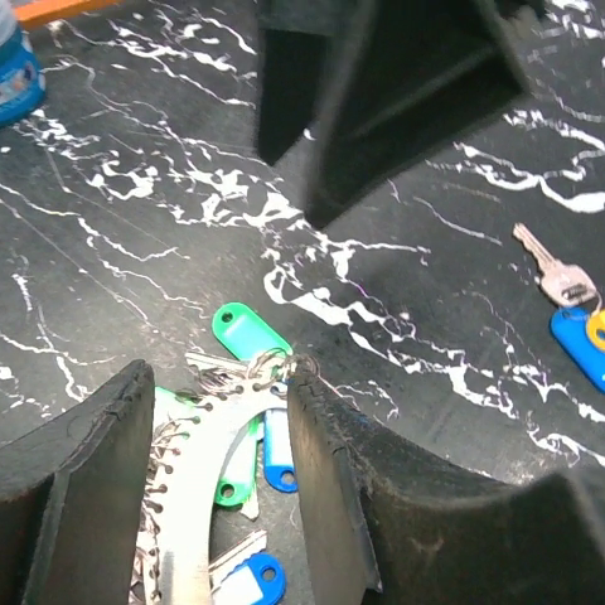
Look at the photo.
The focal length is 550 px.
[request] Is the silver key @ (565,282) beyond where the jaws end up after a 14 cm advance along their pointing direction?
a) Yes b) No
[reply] b
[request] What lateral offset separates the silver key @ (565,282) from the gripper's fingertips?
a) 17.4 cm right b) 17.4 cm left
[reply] a
